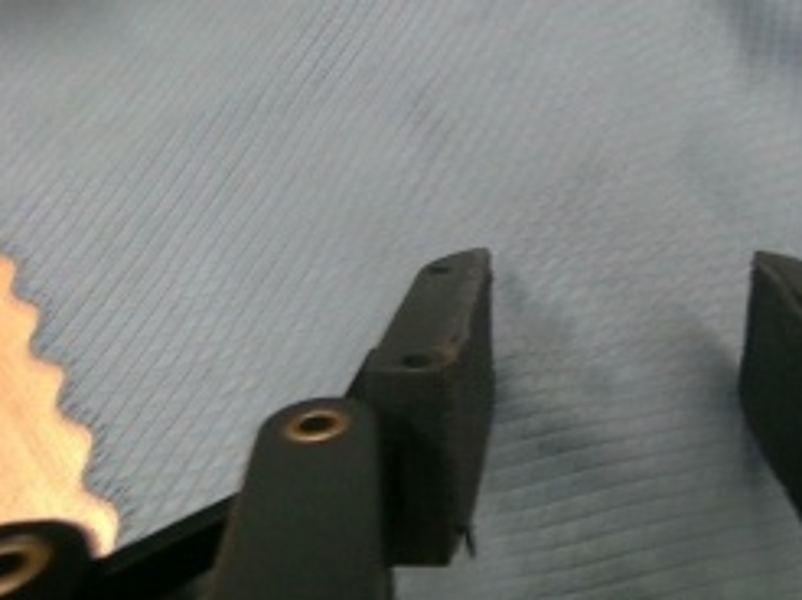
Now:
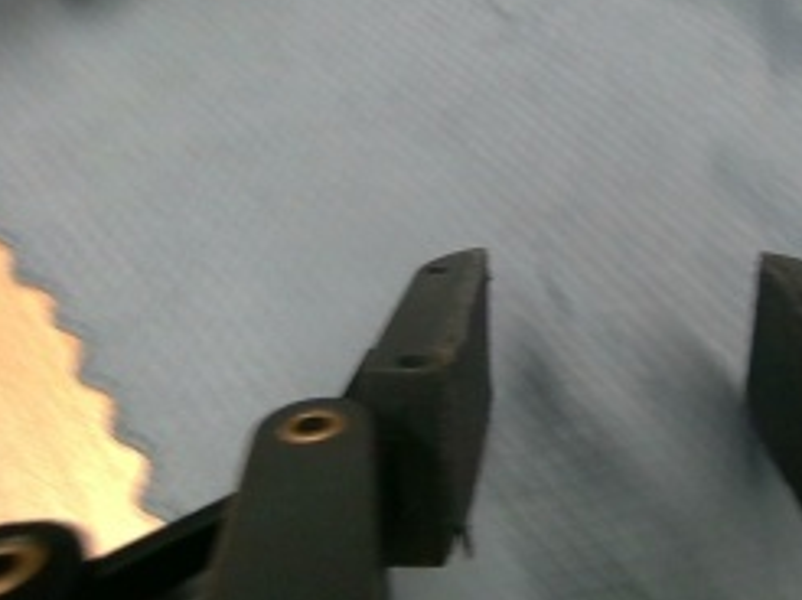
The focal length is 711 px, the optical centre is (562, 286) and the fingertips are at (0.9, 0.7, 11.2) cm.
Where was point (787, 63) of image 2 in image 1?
[759, 47]
